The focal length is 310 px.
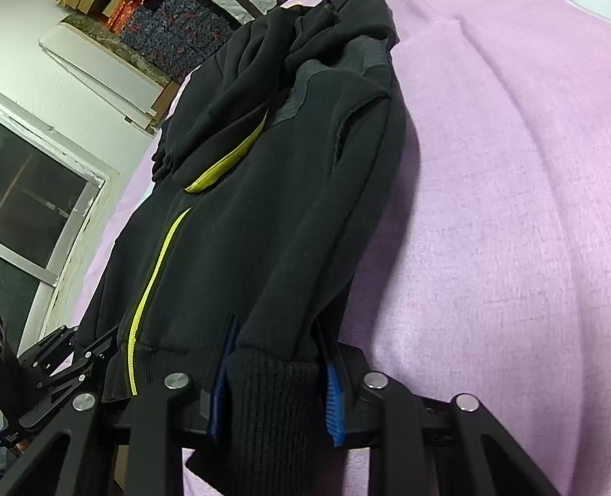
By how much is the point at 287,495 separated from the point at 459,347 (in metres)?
0.073

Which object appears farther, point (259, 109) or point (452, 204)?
point (259, 109)

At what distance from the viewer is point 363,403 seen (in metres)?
0.074

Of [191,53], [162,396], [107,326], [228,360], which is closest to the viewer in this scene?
[162,396]

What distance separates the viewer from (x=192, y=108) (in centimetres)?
28.9

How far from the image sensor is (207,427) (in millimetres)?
63

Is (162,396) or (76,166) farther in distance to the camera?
(76,166)

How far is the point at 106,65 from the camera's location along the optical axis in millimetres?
1097

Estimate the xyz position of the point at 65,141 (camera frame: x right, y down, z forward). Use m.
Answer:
(-1.068, -0.488, 1.004)

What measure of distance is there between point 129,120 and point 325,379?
5.305 ft

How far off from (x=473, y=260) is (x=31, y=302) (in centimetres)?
155.1

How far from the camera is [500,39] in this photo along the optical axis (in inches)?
5.01

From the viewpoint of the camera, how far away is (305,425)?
0.267 feet

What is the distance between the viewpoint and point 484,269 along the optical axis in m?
0.098

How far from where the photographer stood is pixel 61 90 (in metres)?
0.953

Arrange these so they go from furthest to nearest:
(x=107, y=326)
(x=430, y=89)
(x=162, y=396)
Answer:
(x=107, y=326), (x=430, y=89), (x=162, y=396)

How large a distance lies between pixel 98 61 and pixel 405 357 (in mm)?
1721

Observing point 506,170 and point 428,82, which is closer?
point 506,170

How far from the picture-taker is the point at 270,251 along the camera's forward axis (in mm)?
142

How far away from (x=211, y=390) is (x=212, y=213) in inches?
4.87

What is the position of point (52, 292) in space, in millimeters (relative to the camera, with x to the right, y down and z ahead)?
(-1128, 205, 1017)

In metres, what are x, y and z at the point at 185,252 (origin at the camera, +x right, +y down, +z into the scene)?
(-0.068, 0.003, 0.165)

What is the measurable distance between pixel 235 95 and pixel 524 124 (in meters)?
0.206
